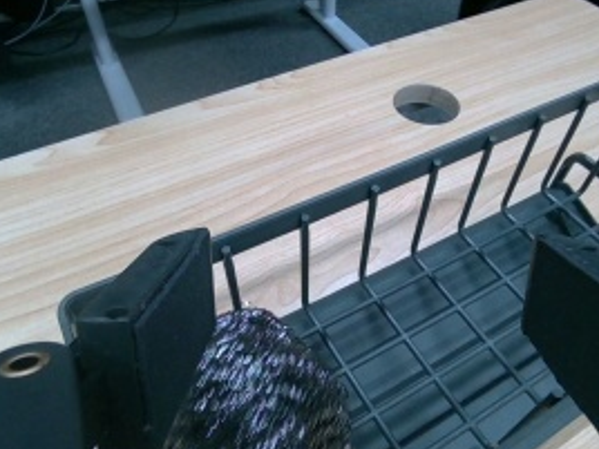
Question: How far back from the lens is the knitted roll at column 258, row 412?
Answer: around 12.4 cm

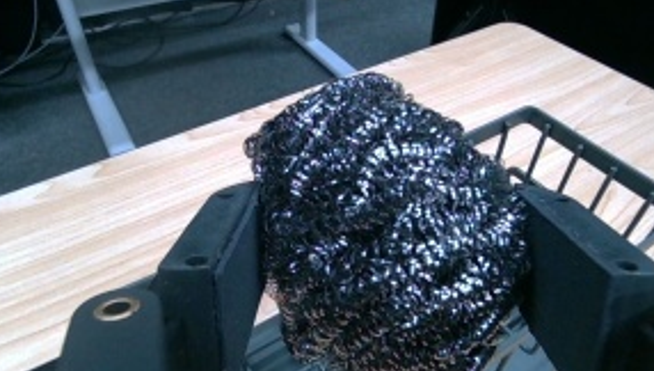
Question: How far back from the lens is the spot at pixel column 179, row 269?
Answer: around 6.6 cm

